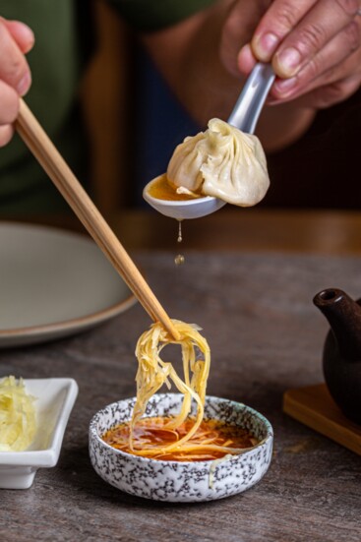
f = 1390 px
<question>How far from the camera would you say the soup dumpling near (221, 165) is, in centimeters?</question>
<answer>The camera is 74.2 cm from the soup dumpling near (221, 165).</answer>
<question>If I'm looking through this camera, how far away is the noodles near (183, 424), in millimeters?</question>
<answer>It's roughly 746 mm from the lens.</answer>
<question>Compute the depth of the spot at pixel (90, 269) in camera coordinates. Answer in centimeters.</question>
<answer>Somewhere near 100.2 cm.</answer>
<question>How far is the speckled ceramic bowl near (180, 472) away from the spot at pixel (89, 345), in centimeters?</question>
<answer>Just about 25.5 cm.</answer>
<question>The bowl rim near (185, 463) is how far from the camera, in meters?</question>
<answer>Roughly 0.666 m.</answer>
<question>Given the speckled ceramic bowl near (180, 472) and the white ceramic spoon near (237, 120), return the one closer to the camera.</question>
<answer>It looks like the speckled ceramic bowl is nearer.</answer>
